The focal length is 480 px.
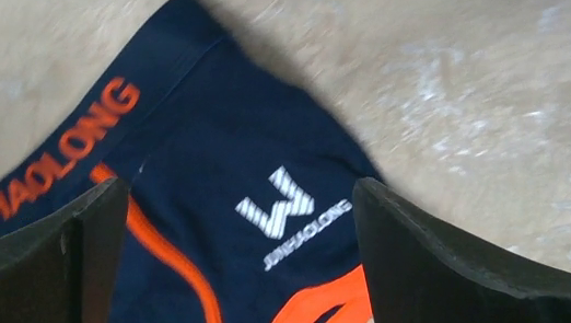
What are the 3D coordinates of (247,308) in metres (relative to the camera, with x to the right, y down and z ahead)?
(-0.023, 0.085, 0.281)

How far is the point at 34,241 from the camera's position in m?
0.090

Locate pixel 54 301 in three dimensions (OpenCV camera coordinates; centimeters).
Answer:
(-4.6, 2.8, 9.1)

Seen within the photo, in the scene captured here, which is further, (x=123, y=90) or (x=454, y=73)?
(x=123, y=90)

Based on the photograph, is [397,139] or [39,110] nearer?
[397,139]

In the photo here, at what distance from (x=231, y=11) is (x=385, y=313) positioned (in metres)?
0.154

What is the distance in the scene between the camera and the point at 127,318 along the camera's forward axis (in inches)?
11.94

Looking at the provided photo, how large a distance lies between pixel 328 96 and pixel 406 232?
13.2cm

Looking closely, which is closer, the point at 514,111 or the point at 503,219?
the point at 514,111

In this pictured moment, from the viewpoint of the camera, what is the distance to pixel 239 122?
24.0 cm

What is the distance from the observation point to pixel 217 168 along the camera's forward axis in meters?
0.251

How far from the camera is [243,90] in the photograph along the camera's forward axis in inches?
9.17

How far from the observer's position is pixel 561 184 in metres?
0.230

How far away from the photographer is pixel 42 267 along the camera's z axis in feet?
0.279

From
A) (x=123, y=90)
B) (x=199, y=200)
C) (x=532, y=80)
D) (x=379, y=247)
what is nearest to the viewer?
(x=379, y=247)

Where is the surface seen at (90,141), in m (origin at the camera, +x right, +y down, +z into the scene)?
(-0.109, -0.011, 0.255)

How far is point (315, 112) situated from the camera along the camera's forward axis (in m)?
0.232

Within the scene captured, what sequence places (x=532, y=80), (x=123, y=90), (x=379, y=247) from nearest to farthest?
(x=379, y=247) < (x=532, y=80) < (x=123, y=90)

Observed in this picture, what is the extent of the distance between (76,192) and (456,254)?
235mm

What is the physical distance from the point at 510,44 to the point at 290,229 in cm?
13.7

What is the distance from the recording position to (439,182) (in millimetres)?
238

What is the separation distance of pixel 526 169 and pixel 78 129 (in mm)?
228

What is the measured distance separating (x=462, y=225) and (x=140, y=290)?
0.620ft
